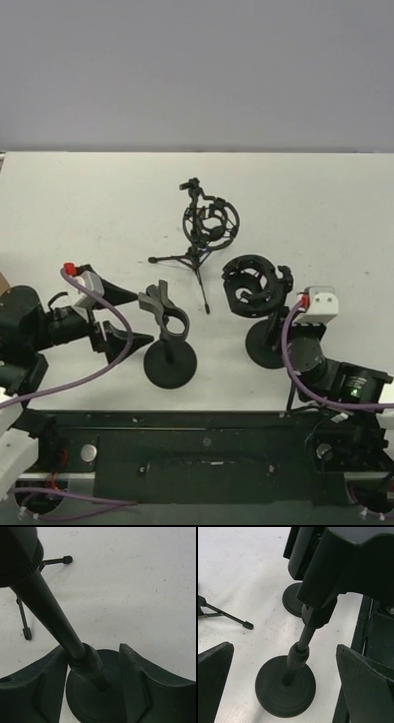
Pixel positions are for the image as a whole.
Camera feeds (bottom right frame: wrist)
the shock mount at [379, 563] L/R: right
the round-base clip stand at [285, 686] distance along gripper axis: 0.035 m
